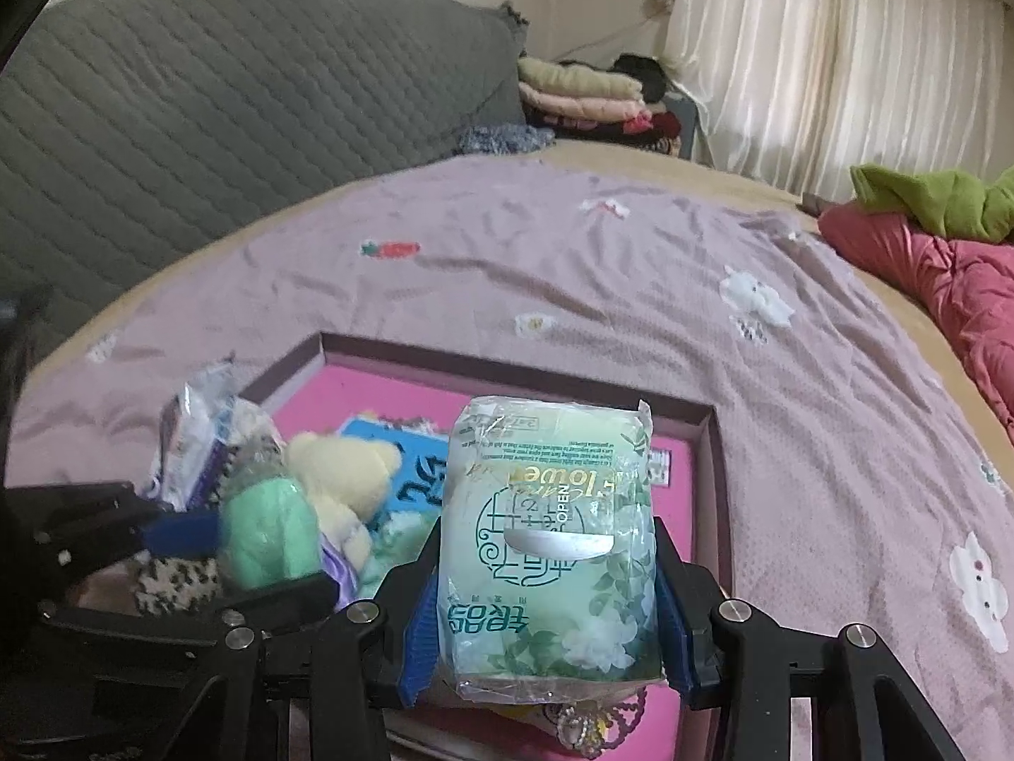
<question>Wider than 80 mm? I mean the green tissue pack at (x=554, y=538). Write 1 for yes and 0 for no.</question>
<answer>0</answer>
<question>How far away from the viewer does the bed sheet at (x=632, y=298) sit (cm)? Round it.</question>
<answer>41 cm</answer>
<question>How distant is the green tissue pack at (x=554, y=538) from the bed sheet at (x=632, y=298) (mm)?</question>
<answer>360 mm</answer>
